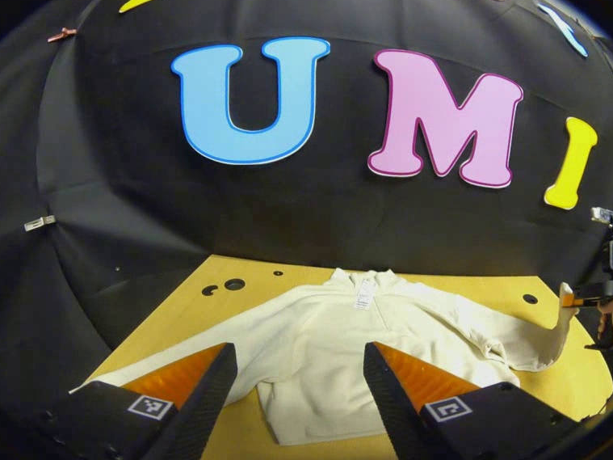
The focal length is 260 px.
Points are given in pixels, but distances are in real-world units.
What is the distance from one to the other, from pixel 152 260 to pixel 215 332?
1.299ft

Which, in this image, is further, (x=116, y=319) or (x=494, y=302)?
(x=116, y=319)

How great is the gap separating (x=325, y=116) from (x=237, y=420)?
1.997ft

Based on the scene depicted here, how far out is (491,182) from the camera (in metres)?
0.455

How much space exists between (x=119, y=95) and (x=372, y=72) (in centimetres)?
59.9

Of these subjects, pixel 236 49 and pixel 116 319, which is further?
pixel 116 319

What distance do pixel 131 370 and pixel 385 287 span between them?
0.577m

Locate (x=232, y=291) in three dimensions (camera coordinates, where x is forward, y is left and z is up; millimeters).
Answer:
(594, 181, -170)

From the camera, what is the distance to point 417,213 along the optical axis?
541 mm

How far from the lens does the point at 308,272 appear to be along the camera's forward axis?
67.5 cm

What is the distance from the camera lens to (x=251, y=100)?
17.48 inches

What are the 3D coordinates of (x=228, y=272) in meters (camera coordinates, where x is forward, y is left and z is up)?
(0.677, 0.215, -0.131)

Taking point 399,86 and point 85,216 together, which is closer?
point 399,86

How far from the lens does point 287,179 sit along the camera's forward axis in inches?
21.19

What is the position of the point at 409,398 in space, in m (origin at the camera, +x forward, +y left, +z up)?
(0.079, -0.043, -0.078)

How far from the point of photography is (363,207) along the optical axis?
554 millimetres

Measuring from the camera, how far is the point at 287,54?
1.253 ft

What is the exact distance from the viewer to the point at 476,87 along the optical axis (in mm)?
351

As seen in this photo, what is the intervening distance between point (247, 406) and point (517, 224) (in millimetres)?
734

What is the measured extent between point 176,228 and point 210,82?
454 millimetres

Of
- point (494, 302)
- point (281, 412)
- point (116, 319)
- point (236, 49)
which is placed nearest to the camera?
point (281, 412)

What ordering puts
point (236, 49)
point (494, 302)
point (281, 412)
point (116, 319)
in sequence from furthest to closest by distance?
point (116, 319) > point (494, 302) > point (236, 49) > point (281, 412)

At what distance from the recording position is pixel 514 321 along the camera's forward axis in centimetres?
41.1
